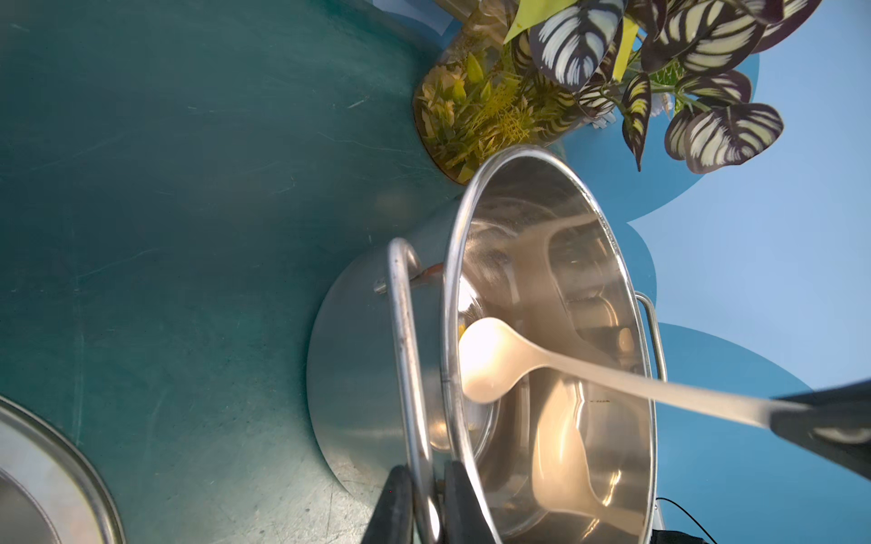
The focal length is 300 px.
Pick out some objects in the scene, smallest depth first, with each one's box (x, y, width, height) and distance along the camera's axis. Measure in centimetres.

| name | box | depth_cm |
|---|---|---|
| artificial plant | [516, 0, 306, 174] | 19.8 |
| glass vase | [413, 0, 182, 184] | 31.4 |

